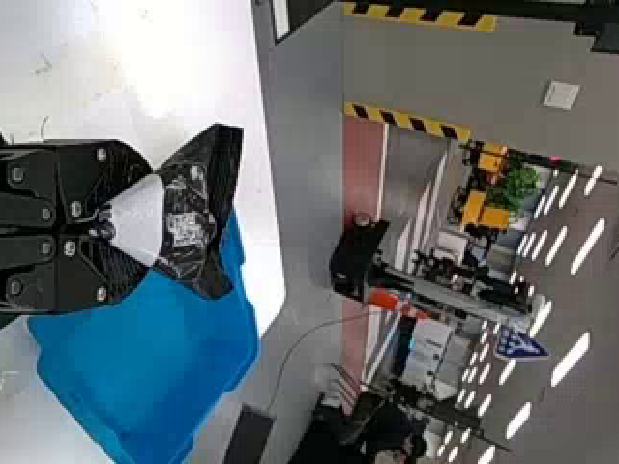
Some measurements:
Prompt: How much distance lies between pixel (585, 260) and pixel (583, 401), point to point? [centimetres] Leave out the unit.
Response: 254.3

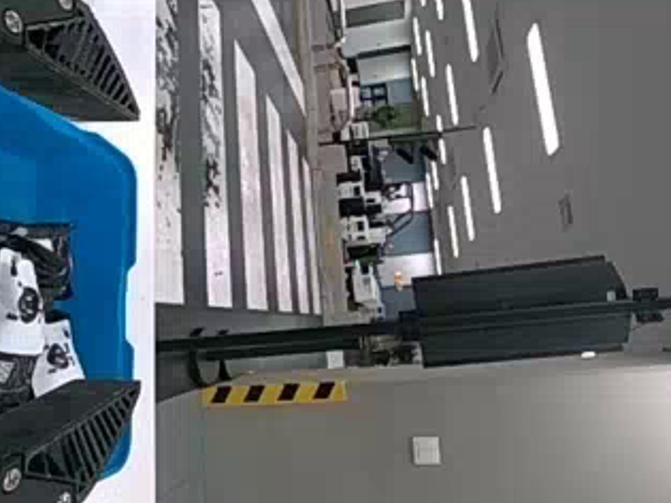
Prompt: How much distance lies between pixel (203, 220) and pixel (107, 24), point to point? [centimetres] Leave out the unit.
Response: 224.2

